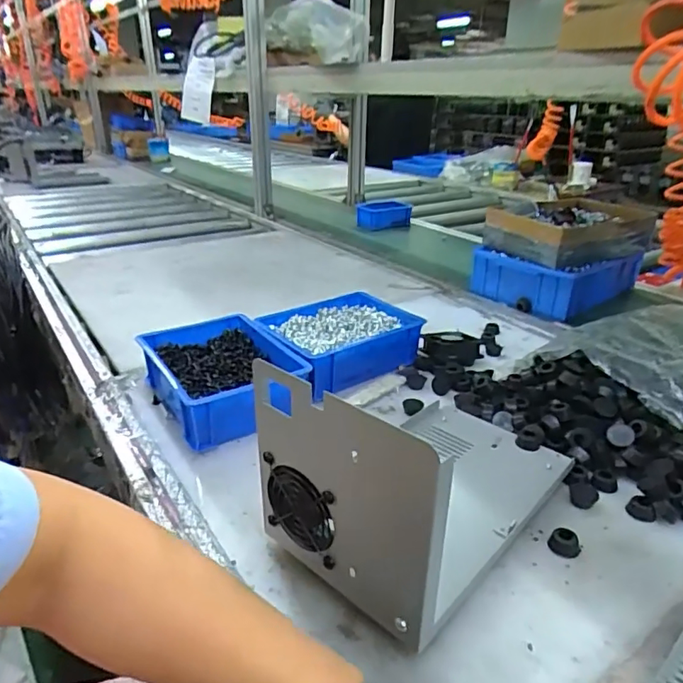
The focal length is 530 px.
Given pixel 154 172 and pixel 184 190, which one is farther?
pixel 154 172

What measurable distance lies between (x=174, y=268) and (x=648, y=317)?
35.99 inches

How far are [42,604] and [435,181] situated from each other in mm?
2496

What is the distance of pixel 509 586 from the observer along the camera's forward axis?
1.334ft

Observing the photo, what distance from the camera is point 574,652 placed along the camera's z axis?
0.357 meters

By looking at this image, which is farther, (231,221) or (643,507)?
(231,221)

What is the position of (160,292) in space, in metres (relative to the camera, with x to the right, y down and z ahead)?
(-0.356, -0.097, 1.035)

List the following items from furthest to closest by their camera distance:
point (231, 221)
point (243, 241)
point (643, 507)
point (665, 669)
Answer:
point (231, 221) > point (243, 241) > point (643, 507) > point (665, 669)

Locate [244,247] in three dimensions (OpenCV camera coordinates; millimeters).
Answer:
(-235, -226, 1268)

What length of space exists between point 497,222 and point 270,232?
713 millimetres

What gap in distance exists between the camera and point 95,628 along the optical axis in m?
0.283

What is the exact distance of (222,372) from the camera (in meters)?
0.645

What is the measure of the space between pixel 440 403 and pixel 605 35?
0.588m

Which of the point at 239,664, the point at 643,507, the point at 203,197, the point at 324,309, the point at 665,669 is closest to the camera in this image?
the point at 239,664

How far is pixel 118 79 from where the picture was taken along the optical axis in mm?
2447

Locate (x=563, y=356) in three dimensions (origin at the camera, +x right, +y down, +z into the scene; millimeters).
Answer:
(259, 17, 614)

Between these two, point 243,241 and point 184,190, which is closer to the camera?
point 243,241

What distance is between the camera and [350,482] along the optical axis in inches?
13.29

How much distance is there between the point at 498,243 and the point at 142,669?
86.4 centimetres

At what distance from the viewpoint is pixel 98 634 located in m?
0.283

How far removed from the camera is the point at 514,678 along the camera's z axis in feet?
1.117

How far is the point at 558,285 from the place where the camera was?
0.867m

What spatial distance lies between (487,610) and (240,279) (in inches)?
32.41
